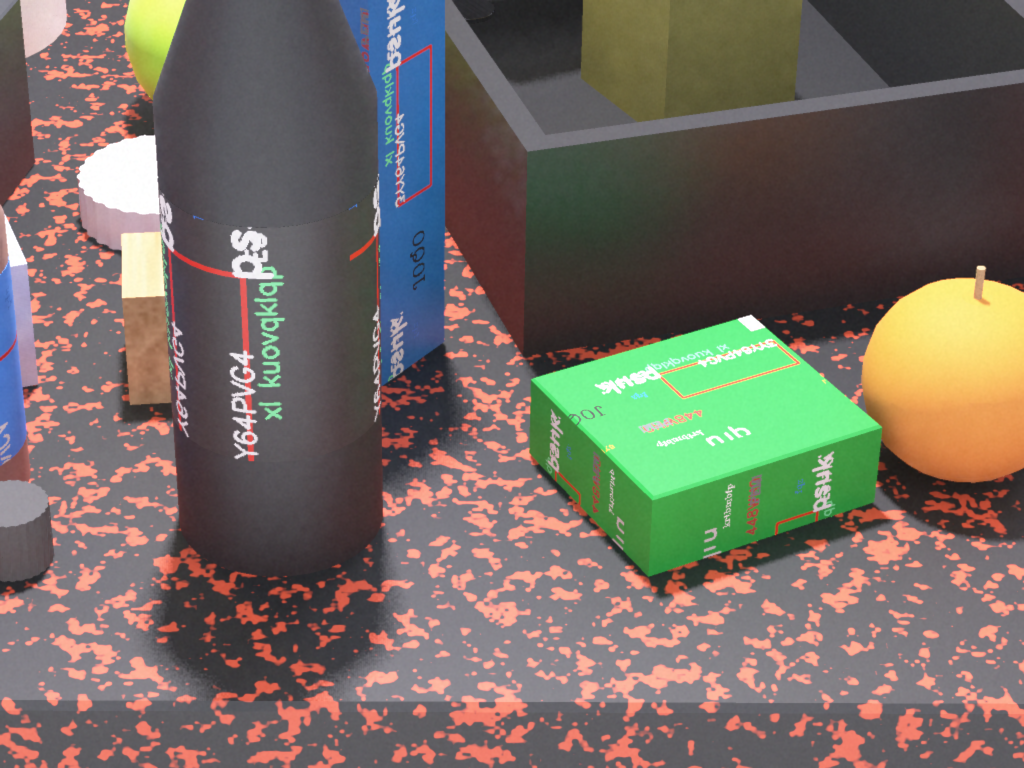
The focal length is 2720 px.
Tell me the distance from the camera to the box at (702,443). Give it in millimeters.
Answer:
787 millimeters
How far is the box at (702,443) away from the spot at pixel (882,232)? Give it in millimeters.
Answer:
144 millimeters
which one closer to camera, the spot at pixel (382,255) or the spot at pixel (497,37)?
Answer:
the spot at pixel (382,255)
Is it the case that the spot at pixel (882,232) lies farther from the camera than the spot at pixel (793,673)?
Answer:
yes
How far away does the spot at pixel (967,371) sit from the point where this was shot? Give it in millimeters.
Answer:
786 millimeters
Tell me the distance from the viewpoint to the spot at pixel (393,702). Give it in millimeters.
Answer:
732 millimeters
Report the depth value at the spot at pixel (514,162). Give it in millimeters.
Answer:
852 millimeters
Between the spot at pixel (393,702) and the spot at pixel (514,162), what's the distance? Give it in millimeters.
Answer:
199 millimeters
